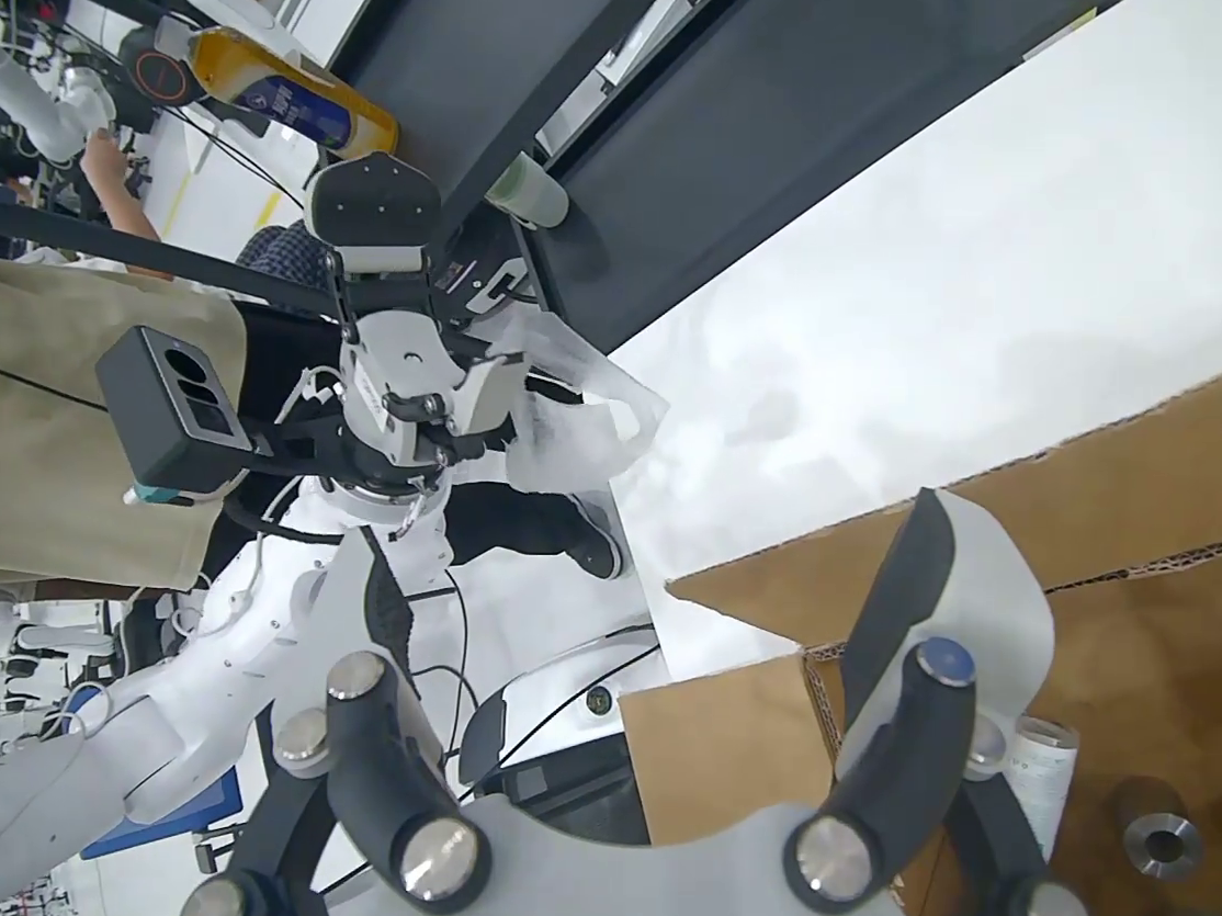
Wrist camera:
Prompt: In a list sorted by decreasing x-coordinate, would an object exactly at the image centre come before or after the metal cylinder near (x=1156, y=839)?
Response: after

Prompt: A card covers exactly one half of the image, right or left. Which half must it be if the metal cylinder near (x=1156, y=839) is hidden?
Response: right

